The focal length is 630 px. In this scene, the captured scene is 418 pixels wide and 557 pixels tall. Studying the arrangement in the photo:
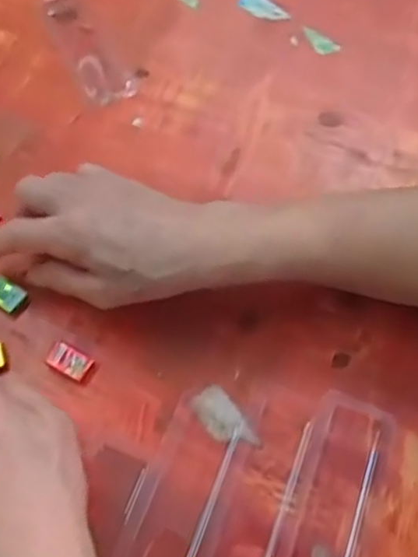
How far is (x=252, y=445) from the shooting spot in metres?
0.377

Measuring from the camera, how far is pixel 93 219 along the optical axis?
0.347 metres

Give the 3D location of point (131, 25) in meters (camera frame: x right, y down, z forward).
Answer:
(-0.068, -0.224, 0.535)

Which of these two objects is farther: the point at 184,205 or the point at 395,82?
the point at 395,82

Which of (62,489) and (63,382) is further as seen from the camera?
(63,382)

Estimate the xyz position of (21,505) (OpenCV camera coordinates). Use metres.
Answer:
(-0.081, 0.097, 0.272)

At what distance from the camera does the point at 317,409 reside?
0.385 m

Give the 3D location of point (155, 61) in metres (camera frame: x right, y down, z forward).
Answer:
(-0.045, -0.182, 0.511)

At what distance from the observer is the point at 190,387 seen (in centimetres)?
38.8

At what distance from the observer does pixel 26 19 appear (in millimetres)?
516

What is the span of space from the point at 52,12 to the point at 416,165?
332mm

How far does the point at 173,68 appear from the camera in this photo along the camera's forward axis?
1.670ft

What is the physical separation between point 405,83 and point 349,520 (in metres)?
0.350

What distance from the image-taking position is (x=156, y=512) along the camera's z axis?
0.355 m

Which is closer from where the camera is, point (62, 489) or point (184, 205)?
point (62, 489)

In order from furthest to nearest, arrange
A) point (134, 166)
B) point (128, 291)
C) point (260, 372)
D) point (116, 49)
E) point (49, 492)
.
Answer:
point (116, 49)
point (134, 166)
point (260, 372)
point (128, 291)
point (49, 492)

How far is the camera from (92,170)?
39.1 cm

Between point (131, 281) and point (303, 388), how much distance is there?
0.127 meters

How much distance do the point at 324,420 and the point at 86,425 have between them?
0.141 m

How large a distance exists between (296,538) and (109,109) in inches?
12.81

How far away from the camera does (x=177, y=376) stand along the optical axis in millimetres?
390

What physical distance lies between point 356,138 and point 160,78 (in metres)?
0.165

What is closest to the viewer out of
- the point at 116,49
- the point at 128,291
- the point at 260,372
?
the point at 128,291
